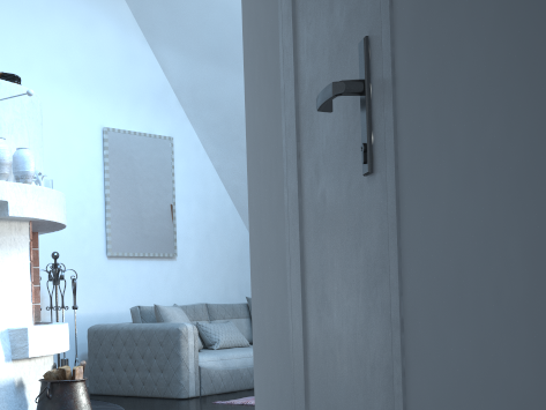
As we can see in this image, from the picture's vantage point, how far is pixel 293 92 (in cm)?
233

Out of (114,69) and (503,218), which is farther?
(114,69)

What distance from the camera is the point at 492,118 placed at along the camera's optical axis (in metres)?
1.15

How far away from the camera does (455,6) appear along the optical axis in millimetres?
1270

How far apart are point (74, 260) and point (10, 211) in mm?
2586

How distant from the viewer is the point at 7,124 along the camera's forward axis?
22.2ft

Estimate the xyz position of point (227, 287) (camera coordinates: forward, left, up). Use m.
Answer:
(10.77, 0.47, -0.86)

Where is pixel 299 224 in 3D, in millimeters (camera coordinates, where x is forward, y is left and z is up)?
(2300, -58, -45)

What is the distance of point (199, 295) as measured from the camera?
10371mm

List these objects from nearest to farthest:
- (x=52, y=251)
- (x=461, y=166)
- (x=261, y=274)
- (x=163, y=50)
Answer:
(x=461, y=166) < (x=261, y=274) < (x=52, y=251) < (x=163, y=50)

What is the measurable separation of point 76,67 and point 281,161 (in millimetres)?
6962

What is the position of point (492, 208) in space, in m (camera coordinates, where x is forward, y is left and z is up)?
(1.15, -0.24, -0.01)

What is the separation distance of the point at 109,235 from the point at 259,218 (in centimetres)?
653

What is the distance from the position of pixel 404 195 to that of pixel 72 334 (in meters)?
7.72

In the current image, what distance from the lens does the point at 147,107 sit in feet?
32.7

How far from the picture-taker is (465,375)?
1.24m

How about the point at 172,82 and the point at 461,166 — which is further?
the point at 172,82

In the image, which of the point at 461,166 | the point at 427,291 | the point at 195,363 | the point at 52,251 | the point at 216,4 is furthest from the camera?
the point at 216,4

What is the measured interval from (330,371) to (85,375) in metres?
7.26

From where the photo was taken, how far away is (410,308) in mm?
1466

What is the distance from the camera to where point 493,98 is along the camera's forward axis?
115 centimetres

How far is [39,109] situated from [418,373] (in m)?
6.28
